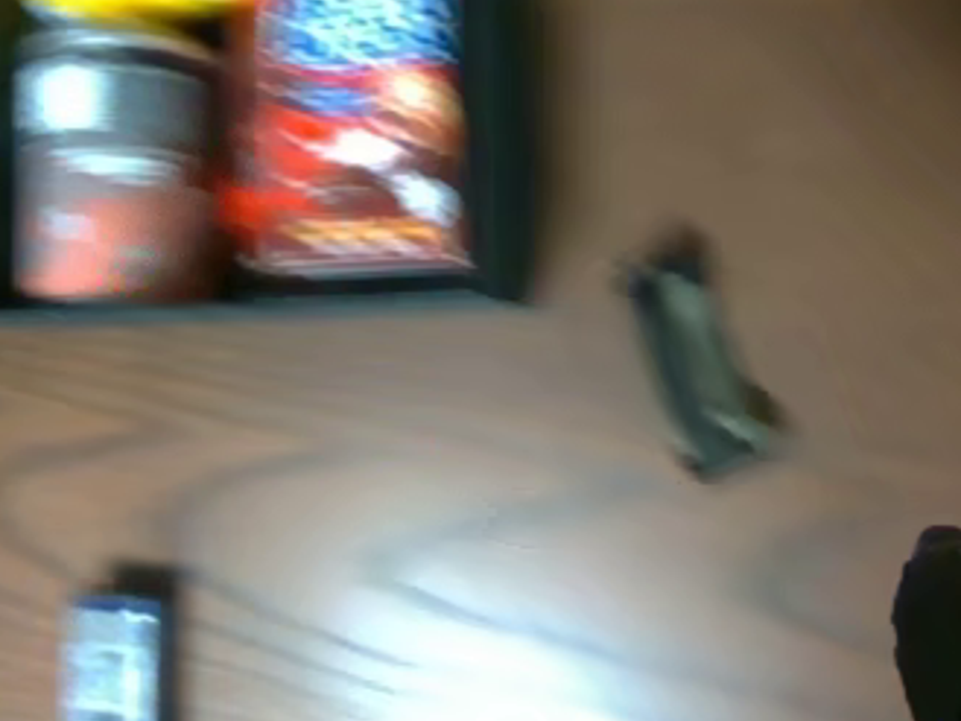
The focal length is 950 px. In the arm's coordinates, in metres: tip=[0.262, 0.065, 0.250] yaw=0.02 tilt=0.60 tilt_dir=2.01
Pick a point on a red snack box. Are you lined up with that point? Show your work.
Red snack box: at (354, 135)
Where the gripper would land, going straight down: (630, 435)
Offset right in the picture ≈ -0.075 m
Offset up in the picture ≈ 0.095 m
Picture right, in the arm's axes = (cos(yaw), sin(yaw)) = (cos(0.02), sin(0.02)) = (1.000, 0.020)
Picture up, in the arm's axes = (-sin(yaw), cos(yaw)) = (-0.020, 1.000)
Move = offset right · picture right + offset up · picture up = -0.075 · (1.000, 0.020) + 0.095 · (-0.020, 1.000) = (-0.077, 0.093) m
Goal = tip + move = (0.262, 0.065) + (-0.077, 0.093) = (0.185, 0.158) m
Distance to move = √((-0.077)² + 0.093²) = 0.121 m
Lined up (within 0.02 m)? 0.121 ≥ 0.02, so no
